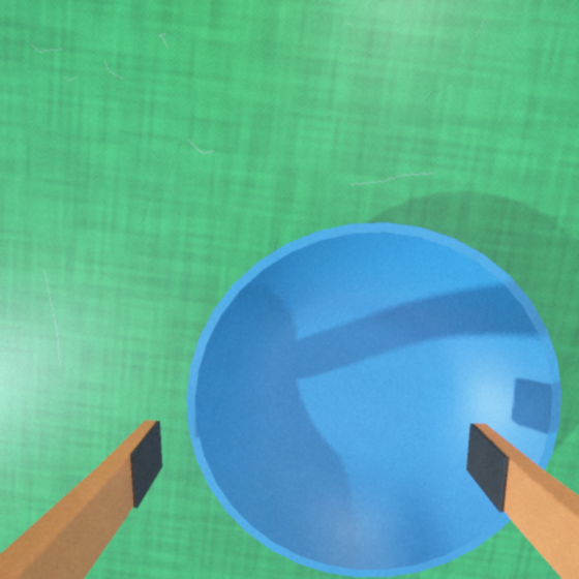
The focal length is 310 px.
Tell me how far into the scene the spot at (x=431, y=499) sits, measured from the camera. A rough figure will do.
It's about 5 in away.
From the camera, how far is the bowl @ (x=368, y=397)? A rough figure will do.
Roughly 5 in from the viewpoint.
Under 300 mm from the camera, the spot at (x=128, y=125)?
yep
